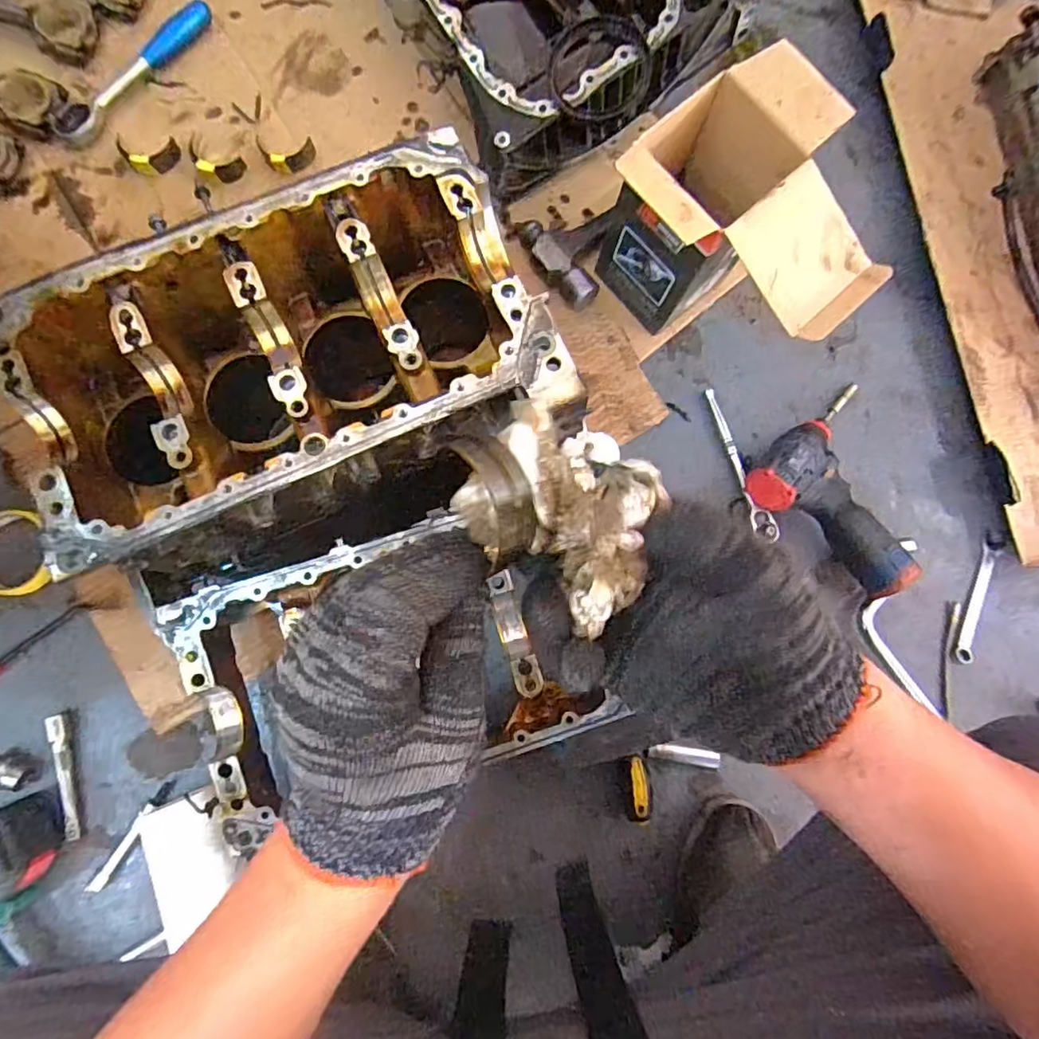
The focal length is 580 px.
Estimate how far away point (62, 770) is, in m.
0.581
